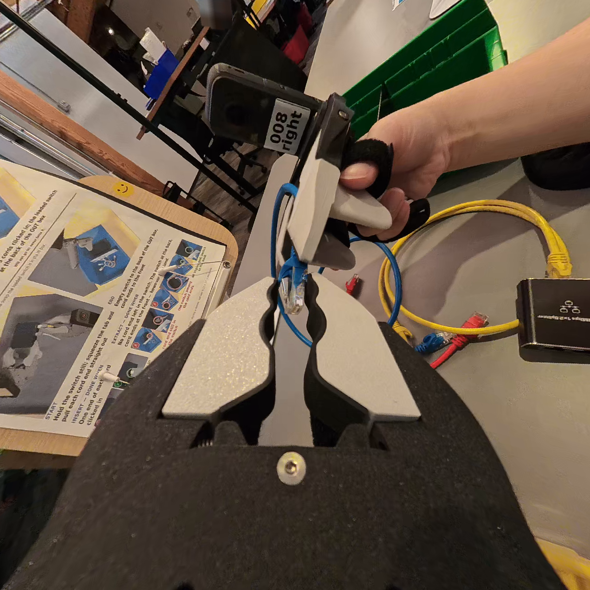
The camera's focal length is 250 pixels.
1. Which has the larger depth value, point (220,134) or point (158,76)?
1. point (158,76) 2. point (220,134)
1
2. What's the z-distance of point (273,267) from the camera?
1. 40 cm 2. 28 cm 3. 19 cm 4. 14 cm
2
3. Is point (104,151) nearer than 390 cm to the camera or not?
1. No 2. Yes
2
4. Of point (33,151) and point (345,240), which sits deeper in the scene?
1. point (345,240) 2. point (33,151)
2
5. Please determine how far apart point (220,134) and point (273,267) are.
1. 6 cm 2. 13 cm
2
